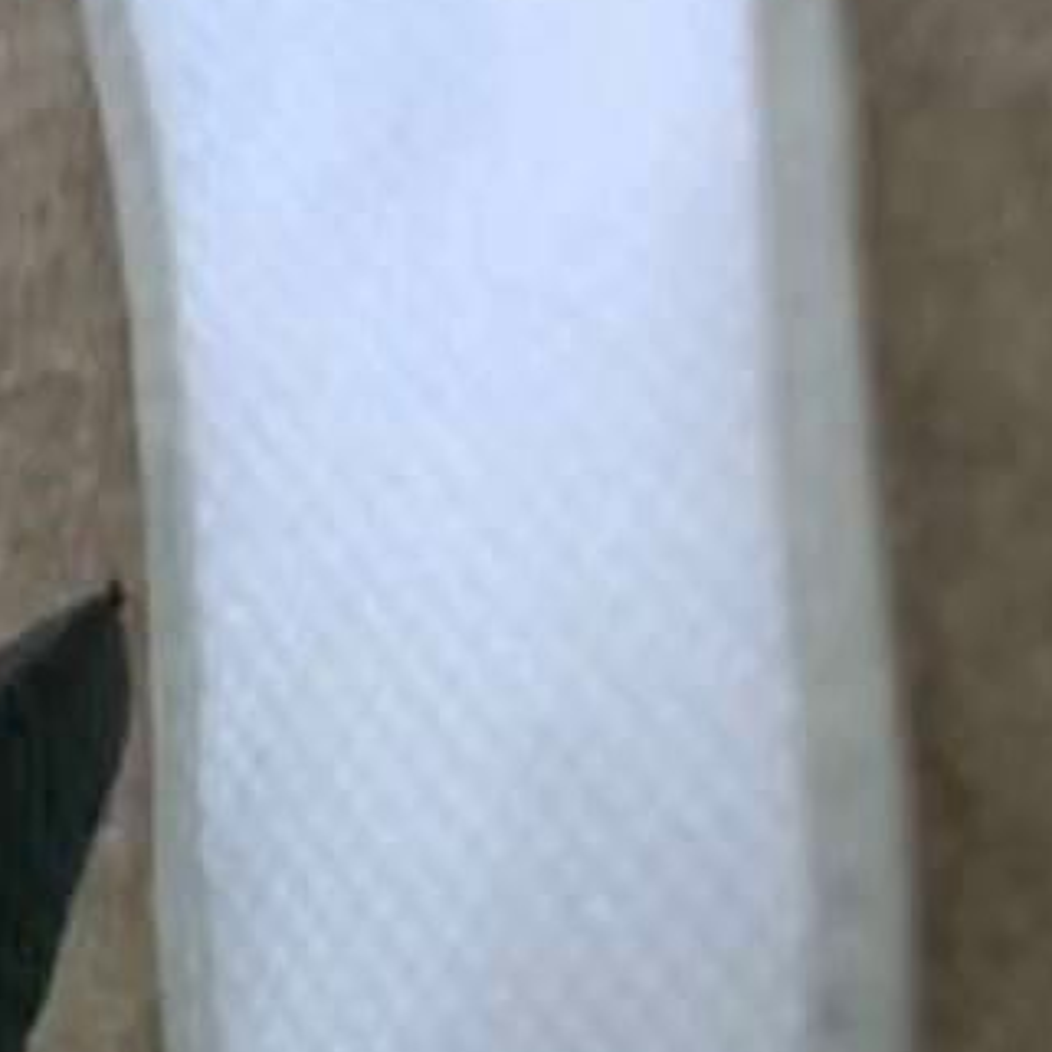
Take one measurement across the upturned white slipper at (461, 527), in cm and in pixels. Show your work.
Actual span ≈ 8.2 cm
Edges: (146, 553), (881, 493)
Apparent span = √((881 − 146)² + (553 − 493)²) = 737 px
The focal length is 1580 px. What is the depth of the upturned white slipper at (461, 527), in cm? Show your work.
Depth = focal length × actual span / apparent span = 1580 × 8.2 / 737 = 17.6 cm
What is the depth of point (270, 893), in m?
0.16
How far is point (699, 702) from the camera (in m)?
0.15
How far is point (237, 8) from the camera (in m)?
0.18
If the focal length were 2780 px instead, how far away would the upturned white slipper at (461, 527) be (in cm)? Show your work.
Depth = focal length × actual span / apparent span = 2780 × 8.2 / 737 = 30.9 cm
